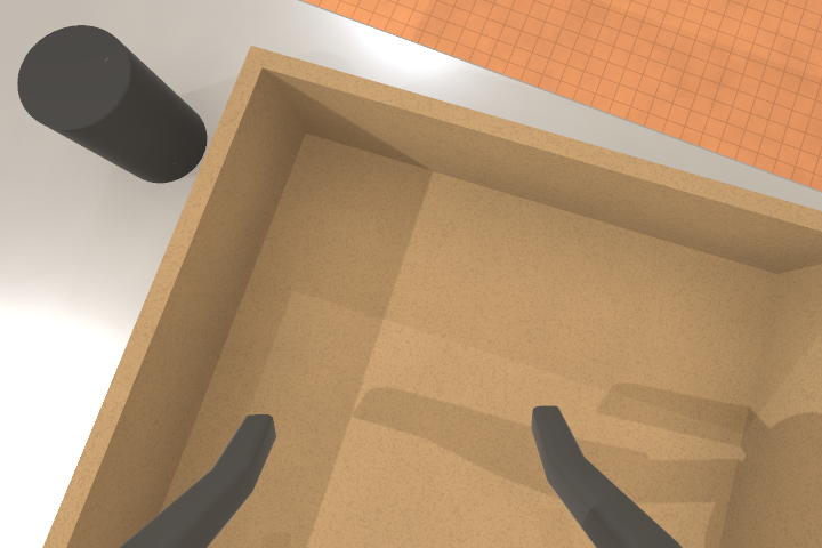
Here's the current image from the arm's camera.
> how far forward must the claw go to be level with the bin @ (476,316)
3.9 centimetres
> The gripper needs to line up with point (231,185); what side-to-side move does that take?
5.8 centimetres to the left
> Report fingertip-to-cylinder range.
14.5 centimetres
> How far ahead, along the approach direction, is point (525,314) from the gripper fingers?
3.8 centimetres
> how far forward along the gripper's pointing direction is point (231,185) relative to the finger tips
3.0 centimetres
